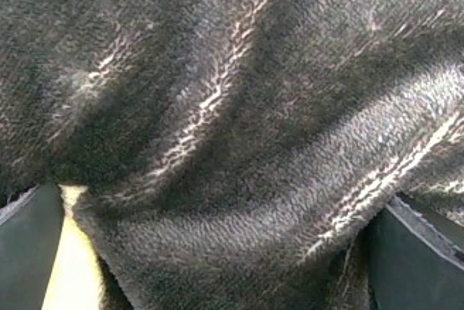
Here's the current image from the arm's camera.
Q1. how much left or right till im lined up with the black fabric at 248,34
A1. Right: 0.9 centimeters

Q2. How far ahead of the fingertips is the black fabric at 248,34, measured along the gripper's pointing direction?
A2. 0.8 centimeters

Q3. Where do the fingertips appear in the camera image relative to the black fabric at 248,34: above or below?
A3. Below

